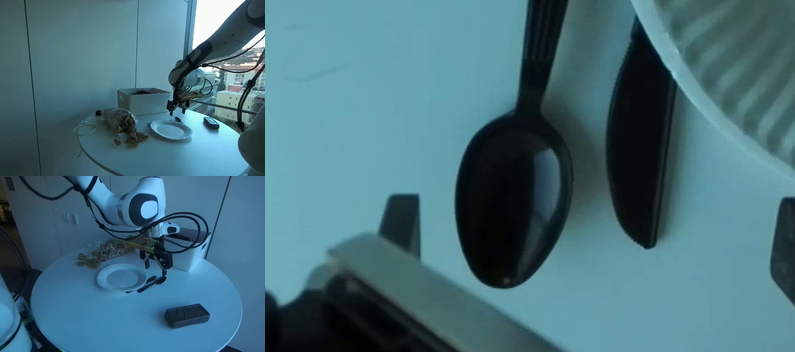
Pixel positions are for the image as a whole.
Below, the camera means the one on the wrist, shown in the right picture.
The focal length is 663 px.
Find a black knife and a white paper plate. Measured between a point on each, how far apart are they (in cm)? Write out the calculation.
Black knife: pixel (641, 150), depth ~ 20.5 cm
White paper plate: pixel (705, 14), depth ~ 17.4 cm
Difference across the image ~ 3.8 cm
Depth difference = 20.5 - 17.4 = 3.1 cm
Straight-line distance = sqrt(difference across the image**2 + depth difference**2) = sqrt(3.8**2 + 3.1**2) = 4.9 cm
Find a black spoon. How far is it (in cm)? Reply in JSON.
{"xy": [514, 199], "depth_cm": 20.7}
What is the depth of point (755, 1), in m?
0.177
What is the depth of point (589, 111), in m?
0.204
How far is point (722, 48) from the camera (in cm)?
17.7
